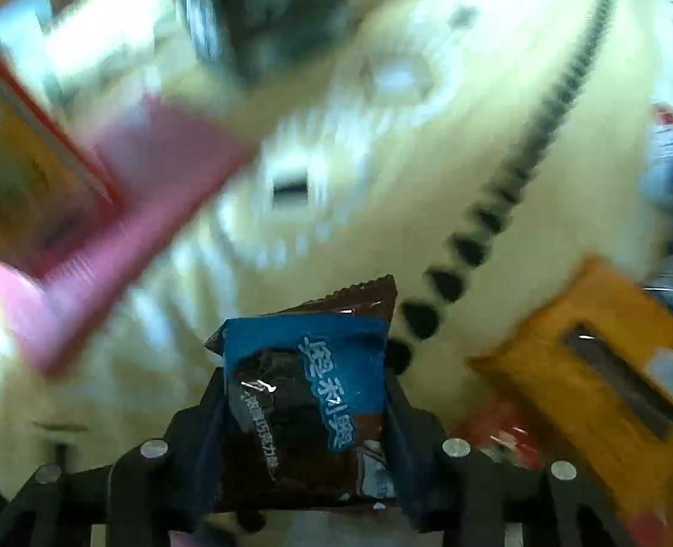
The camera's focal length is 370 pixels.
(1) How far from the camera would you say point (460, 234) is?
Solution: Approximately 15.9cm
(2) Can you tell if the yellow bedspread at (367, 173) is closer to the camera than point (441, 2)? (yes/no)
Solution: Yes
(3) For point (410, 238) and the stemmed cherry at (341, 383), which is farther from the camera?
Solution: Stemmed cherry not visible
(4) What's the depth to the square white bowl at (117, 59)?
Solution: Not visible
